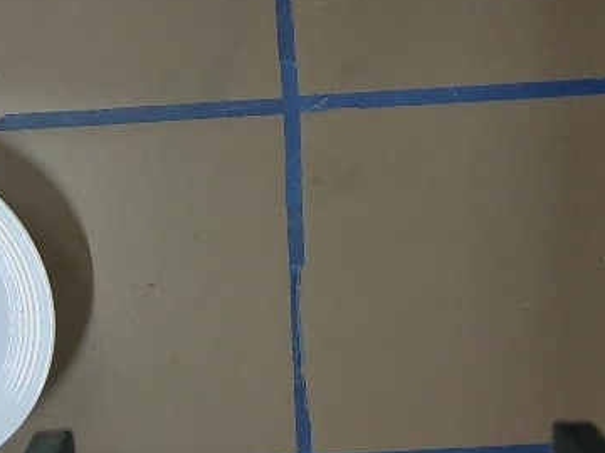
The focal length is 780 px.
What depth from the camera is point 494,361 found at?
1.704 feet

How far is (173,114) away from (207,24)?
0.192ft

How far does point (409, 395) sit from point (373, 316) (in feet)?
0.196

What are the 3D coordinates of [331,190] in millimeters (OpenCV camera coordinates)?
(18, -23, 484)

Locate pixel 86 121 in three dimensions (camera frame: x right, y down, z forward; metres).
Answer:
(-0.132, -0.064, 0.464)

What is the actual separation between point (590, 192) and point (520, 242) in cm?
5.3

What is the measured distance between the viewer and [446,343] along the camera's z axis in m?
0.514

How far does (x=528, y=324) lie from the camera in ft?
1.685

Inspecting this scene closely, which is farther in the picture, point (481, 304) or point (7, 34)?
point (481, 304)

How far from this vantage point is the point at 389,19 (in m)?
0.457

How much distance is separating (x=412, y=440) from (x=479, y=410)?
0.158 feet

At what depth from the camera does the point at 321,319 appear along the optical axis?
1.660 feet

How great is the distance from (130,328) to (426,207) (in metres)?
0.203

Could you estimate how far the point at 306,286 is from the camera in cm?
50.0

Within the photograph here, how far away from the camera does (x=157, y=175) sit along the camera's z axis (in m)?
0.476

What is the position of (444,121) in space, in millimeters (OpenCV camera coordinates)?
(86, -64, 476)

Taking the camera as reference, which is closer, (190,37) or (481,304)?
(190,37)

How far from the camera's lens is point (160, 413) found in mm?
518

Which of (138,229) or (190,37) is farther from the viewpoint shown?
(138,229)

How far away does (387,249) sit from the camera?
0.496 m

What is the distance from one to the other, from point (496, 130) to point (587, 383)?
0.591 ft
